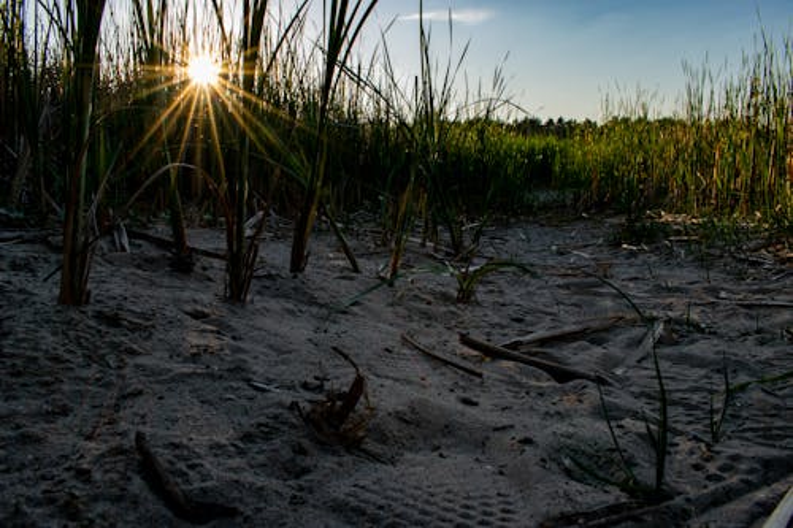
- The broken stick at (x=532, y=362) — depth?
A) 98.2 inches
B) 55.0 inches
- B
